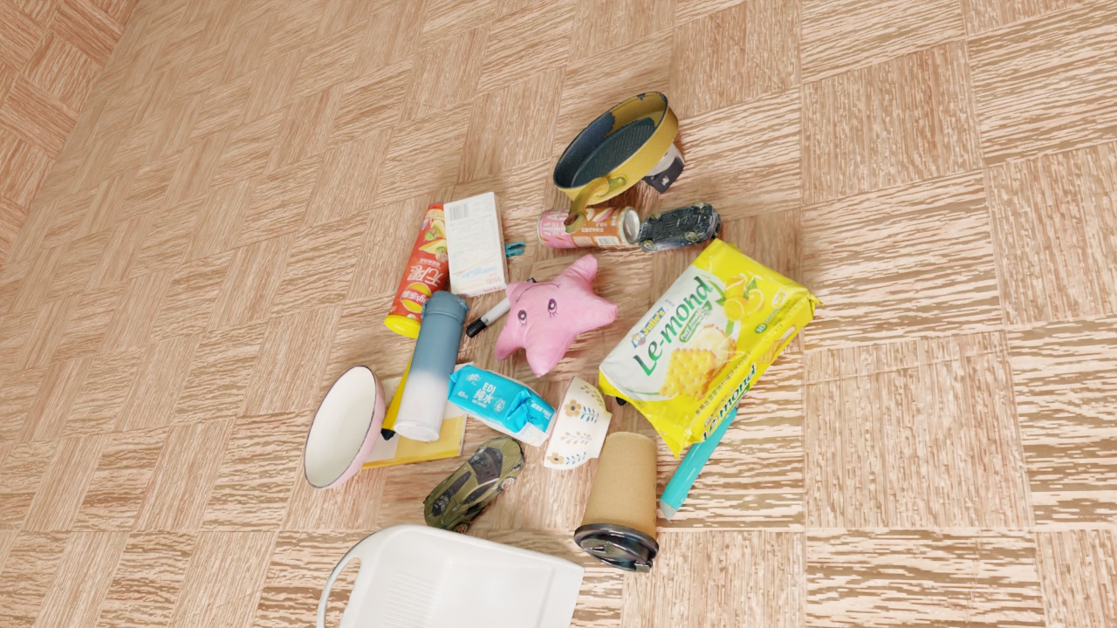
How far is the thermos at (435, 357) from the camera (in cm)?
115.2
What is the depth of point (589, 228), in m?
1.10
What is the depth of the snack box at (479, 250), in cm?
122.3
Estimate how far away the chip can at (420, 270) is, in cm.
126.7
